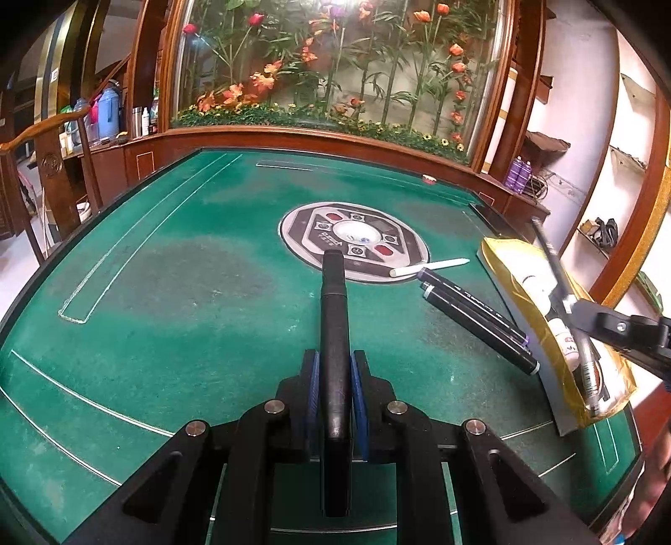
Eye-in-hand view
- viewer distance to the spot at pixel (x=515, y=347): 20.0 centimetres
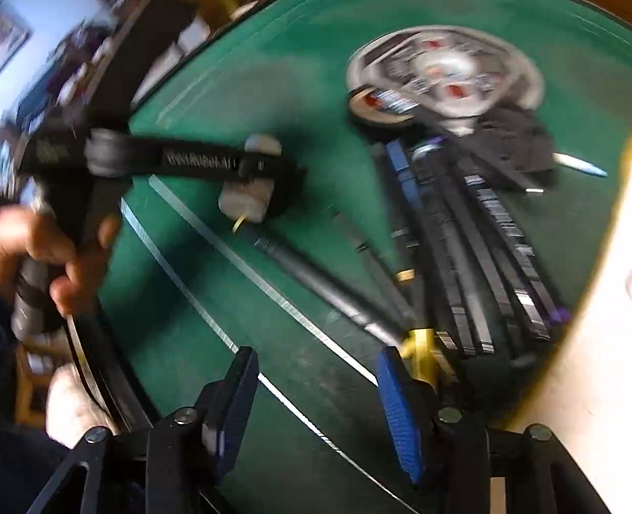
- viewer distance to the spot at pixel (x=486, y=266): 15.7 centimetres
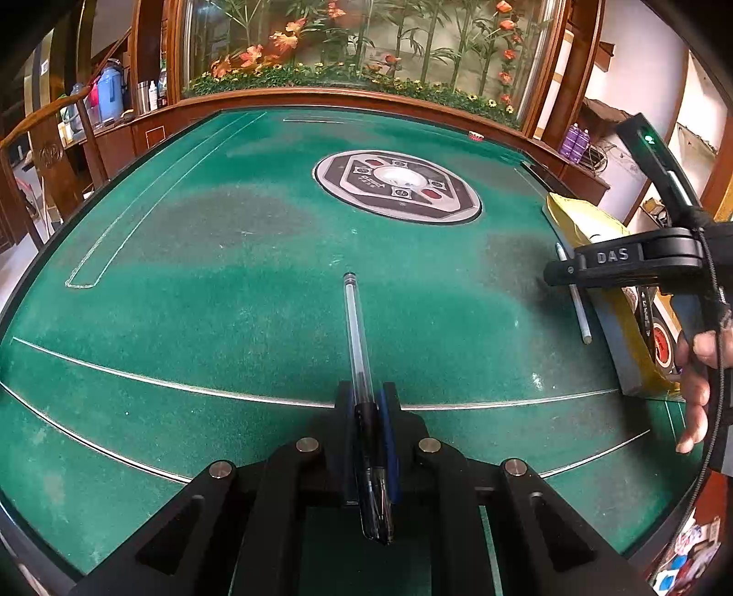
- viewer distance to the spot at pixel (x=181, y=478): 8.4 centimetres
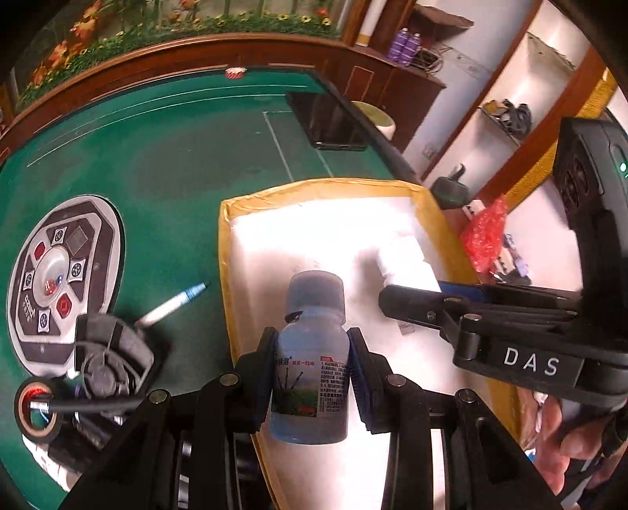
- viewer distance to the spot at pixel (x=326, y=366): 9.0 centimetres
